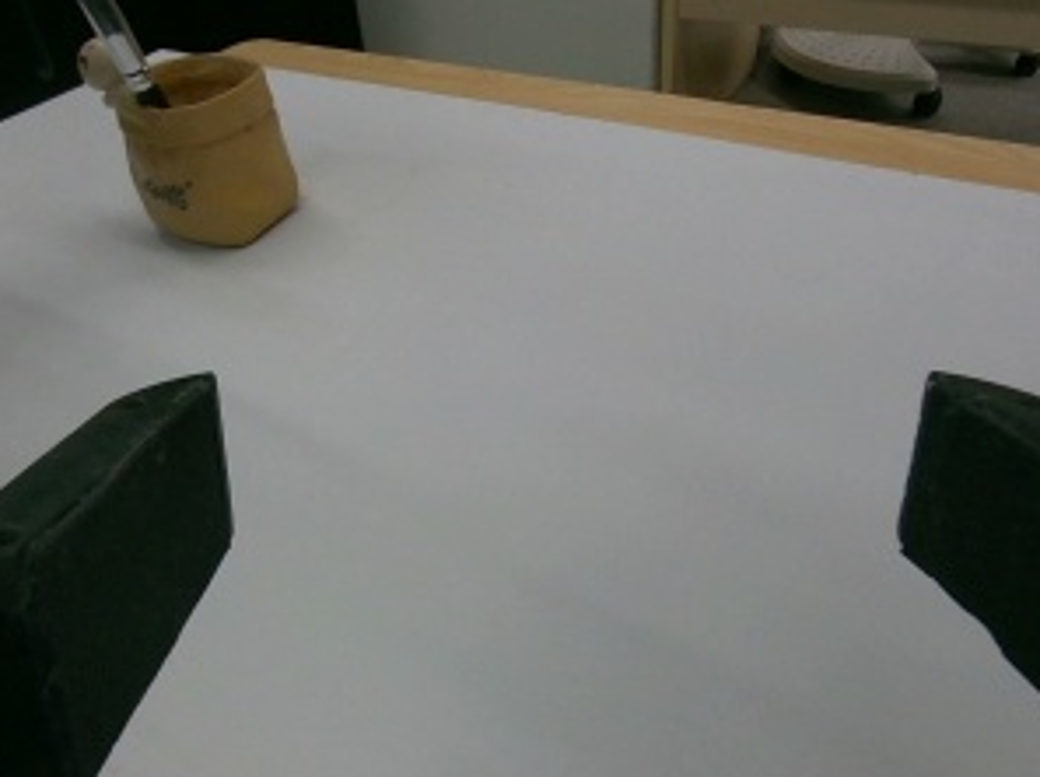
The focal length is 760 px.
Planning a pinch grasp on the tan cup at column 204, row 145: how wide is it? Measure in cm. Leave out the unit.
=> 7.8
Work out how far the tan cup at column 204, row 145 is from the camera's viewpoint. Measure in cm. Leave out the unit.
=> 35.9
